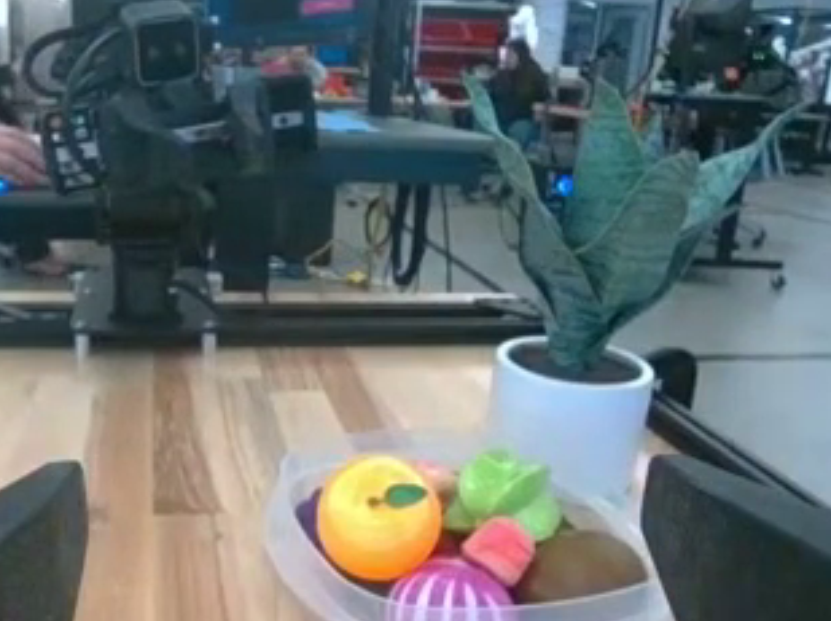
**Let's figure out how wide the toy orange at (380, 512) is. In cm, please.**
Approximately 5.0 centimeters

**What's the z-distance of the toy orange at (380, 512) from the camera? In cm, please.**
Approximately 35.4 centimeters

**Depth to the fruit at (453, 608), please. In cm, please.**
Approximately 32.8 centimeters

